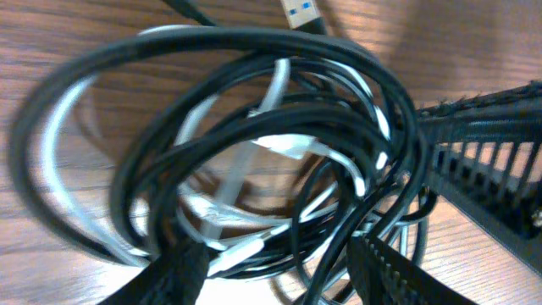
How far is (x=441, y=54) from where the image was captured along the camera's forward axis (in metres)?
0.159

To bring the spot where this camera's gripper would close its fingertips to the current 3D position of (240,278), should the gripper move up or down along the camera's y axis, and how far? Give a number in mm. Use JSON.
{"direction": "down", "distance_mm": 27}

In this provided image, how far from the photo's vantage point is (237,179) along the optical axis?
0.424 ft

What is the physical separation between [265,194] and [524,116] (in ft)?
0.331

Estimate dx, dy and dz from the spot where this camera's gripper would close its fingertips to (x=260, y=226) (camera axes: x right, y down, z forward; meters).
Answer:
(-0.005, 0.002, 0.039)

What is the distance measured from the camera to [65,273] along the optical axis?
0.111 m

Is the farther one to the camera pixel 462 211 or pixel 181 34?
pixel 462 211

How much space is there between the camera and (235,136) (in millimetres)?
86

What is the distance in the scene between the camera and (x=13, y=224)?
10.2 centimetres

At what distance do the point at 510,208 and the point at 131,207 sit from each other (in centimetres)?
13.4

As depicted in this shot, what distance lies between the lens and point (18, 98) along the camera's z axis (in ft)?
0.314

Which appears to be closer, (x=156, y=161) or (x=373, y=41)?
(x=156, y=161)

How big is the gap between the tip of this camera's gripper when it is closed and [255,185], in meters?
0.043

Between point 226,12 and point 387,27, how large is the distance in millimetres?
84

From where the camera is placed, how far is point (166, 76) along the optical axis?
0.365 ft

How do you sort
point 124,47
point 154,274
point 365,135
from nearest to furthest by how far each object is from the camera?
point 154,274 → point 124,47 → point 365,135

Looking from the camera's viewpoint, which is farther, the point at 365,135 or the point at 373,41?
the point at 373,41

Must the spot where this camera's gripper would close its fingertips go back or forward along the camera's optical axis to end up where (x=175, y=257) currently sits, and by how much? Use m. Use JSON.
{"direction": "back", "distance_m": 0.021}

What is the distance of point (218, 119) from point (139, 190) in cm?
4.4

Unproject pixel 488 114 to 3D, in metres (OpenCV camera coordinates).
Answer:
(0.070, -0.012, 0.089)

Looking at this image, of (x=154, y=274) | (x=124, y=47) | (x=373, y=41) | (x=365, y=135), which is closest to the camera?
(x=154, y=274)

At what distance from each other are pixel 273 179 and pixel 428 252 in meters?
0.129

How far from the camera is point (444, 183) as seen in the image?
0.356 ft

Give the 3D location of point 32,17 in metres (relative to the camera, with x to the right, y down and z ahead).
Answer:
(-0.083, -0.047, 0.093)

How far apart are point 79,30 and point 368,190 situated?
130 millimetres

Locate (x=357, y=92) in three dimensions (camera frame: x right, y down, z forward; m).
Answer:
(0.034, -0.025, 0.112)

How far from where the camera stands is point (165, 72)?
0.363 feet
